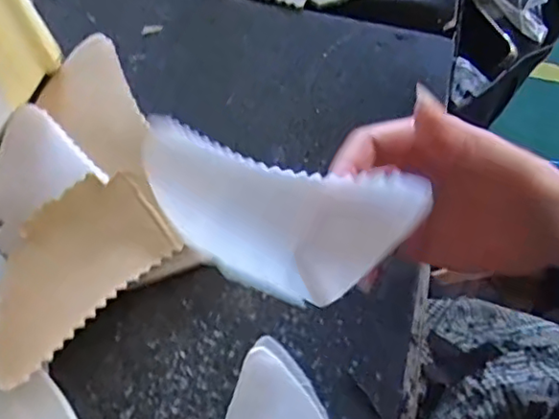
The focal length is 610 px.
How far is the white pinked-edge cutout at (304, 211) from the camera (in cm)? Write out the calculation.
Edge pixels: (142, 149), (426, 217)
Physical size ≈ 13.0 cm
Apparent size = √((426 - 142)² + (217 - 149)²) = 292 px
Distance from the camera = focal length × physical size / apparent size = 610 × 13.0 / 292 = 27.2 cm
